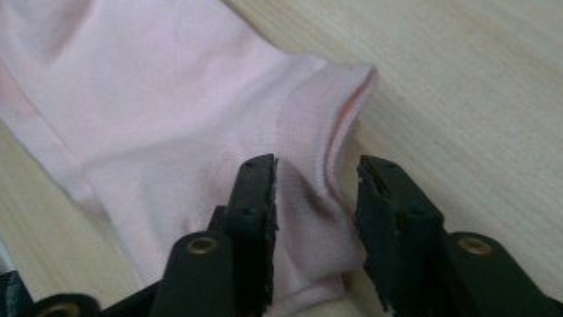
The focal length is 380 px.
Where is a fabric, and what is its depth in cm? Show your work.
Pixel: (136, 87)
Opposite edges: (113, 221), (226, 7)
Apparent span = sqrt((226 - 113)**2 + (221 - 7)**2) = 242 px
Physical span ~ 9.0 cm
Distance from the camera = focal length * physical span / apparent span = 380 * 9.0 / 242 = 14.1 cm
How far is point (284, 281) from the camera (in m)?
0.109
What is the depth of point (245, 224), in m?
0.072
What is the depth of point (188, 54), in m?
0.142
